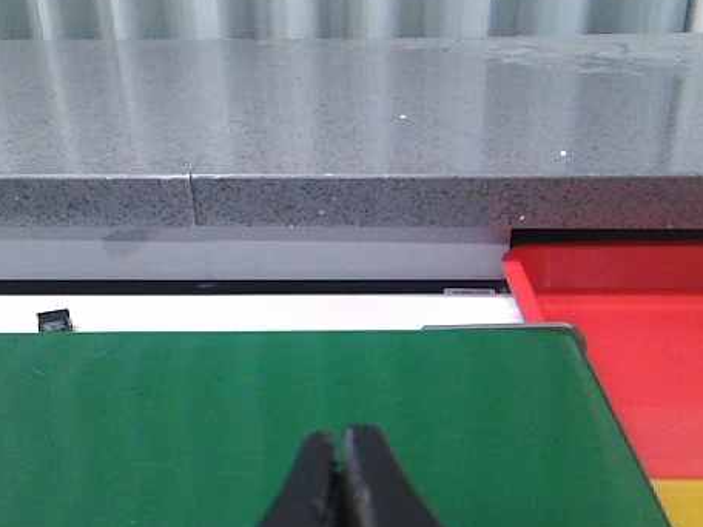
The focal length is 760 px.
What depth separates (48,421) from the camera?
31.4 cm

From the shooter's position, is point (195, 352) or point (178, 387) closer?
point (178, 387)

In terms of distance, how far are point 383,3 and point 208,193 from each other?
52.2 centimetres

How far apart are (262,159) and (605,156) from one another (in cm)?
24.0

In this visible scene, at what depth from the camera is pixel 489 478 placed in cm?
28.0

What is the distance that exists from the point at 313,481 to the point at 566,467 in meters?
0.215

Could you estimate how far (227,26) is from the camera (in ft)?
3.166

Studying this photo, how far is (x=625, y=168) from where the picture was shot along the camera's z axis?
1.685 feet

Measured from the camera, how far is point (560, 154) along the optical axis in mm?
542

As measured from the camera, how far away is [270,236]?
0.544 metres

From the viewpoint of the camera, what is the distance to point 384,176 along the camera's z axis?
511 mm

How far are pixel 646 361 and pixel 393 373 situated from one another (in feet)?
0.676

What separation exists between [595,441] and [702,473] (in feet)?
0.231

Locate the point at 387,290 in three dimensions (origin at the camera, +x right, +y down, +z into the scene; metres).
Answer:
(0.027, 0.020, 0.570)

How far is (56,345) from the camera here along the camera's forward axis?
36.8cm

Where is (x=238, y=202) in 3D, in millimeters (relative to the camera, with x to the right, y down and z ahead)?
(-78, -42, 523)

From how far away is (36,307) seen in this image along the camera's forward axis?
0.553 metres

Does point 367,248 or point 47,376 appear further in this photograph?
point 367,248

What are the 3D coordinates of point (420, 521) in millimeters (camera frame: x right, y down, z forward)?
(8, 29, 85)

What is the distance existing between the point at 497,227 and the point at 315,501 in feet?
1.491

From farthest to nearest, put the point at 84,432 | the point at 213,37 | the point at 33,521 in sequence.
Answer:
1. the point at 213,37
2. the point at 84,432
3. the point at 33,521

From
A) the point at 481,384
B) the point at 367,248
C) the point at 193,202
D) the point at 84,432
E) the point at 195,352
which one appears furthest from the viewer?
the point at 367,248

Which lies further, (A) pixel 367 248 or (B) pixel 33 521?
(A) pixel 367 248
